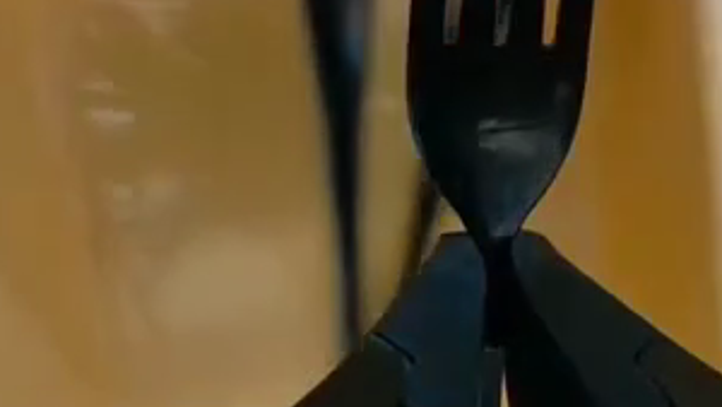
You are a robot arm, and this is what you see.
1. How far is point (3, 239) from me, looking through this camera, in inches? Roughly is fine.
It's about 7 in away.
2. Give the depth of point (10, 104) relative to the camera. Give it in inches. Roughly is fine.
The camera is 7 in from point (10, 104).
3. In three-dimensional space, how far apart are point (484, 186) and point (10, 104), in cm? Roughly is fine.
Around 11 cm, point to point.
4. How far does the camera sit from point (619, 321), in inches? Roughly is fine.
Around 3 in.
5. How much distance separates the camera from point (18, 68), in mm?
Roughly 167 mm.
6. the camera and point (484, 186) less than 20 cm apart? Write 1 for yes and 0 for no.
1
